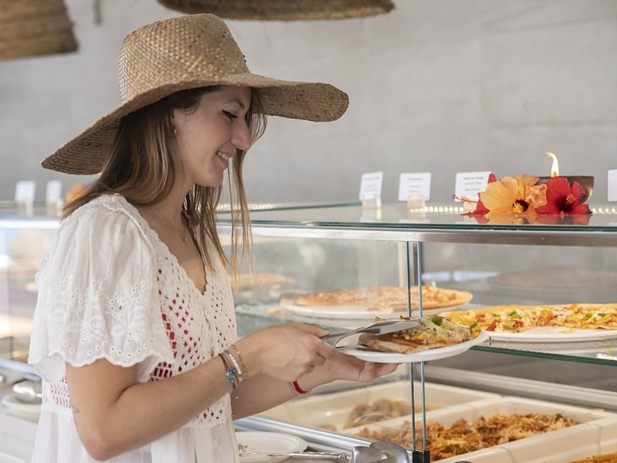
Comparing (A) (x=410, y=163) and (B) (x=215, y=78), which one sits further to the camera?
(A) (x=410, y=163)

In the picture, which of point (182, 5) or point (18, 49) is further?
point (18, 49)

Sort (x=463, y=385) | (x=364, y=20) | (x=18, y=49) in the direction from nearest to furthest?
(x=463, y=385) < (x=18, y=49) < (x=364, y=20)

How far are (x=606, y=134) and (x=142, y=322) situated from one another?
324 centimetres

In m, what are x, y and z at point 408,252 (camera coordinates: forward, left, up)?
(2.00, -0.24, -0.05)

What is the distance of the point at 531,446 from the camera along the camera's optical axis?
7.21 ft

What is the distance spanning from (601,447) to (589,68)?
2419 mm

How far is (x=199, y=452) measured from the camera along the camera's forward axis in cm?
162

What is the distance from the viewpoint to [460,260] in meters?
4.64

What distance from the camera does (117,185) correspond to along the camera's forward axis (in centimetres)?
162

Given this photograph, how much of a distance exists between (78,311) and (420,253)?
890mm

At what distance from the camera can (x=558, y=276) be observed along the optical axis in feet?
13.6

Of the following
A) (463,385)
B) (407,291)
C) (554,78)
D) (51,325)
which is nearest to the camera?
(51,325)

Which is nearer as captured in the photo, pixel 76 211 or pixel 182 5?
pixel 76 211

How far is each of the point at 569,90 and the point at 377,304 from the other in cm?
215

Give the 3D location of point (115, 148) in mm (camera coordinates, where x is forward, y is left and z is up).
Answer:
(1647, 383, 165)

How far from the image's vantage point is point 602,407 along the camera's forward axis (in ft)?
7.86

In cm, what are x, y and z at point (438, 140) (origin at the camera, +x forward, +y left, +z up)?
(478, -75, 53)

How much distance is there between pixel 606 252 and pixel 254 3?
2083 mm

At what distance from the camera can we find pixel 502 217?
2.00 meters

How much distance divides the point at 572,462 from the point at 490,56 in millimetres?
2778

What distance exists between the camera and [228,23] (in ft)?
18.8

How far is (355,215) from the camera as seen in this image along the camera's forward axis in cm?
243
